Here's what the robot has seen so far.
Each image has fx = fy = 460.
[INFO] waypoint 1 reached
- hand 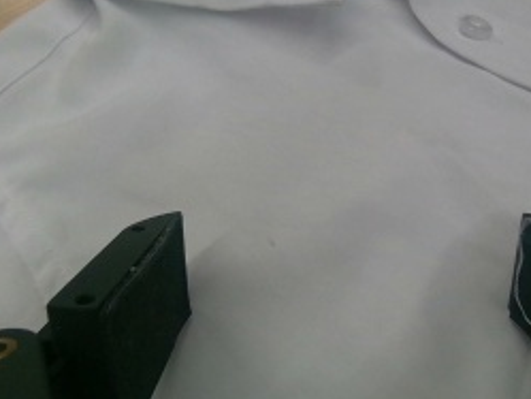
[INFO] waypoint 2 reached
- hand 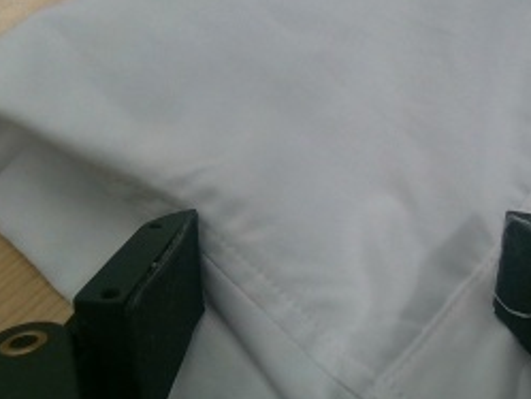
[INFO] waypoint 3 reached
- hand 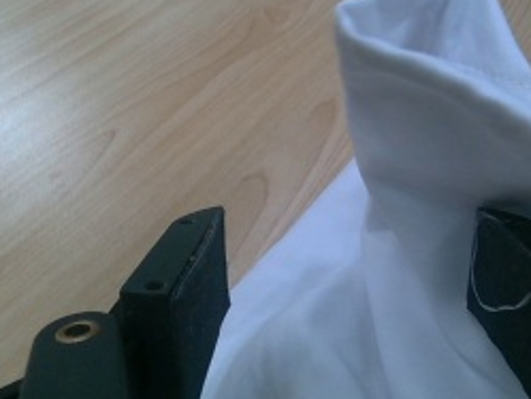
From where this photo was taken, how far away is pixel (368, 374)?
0.114 m from the camera.
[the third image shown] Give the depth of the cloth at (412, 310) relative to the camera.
It's about 0.126 m away.
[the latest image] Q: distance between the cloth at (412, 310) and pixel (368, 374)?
Approximately 0.024 m.
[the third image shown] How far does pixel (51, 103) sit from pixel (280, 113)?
That's roughly 0.098 m.
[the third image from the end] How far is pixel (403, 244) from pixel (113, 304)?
Somewhere around 0.058 m.
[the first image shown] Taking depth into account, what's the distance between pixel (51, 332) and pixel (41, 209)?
I get 0.052 m.
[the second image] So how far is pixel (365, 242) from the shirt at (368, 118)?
Roughly 0.035 m.
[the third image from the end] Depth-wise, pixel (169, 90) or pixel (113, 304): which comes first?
That would be pixel (113, 304).
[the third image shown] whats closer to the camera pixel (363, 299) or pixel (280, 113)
It looks like pixel (363, 299) is nearer.
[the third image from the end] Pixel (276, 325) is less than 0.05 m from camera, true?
Nope.
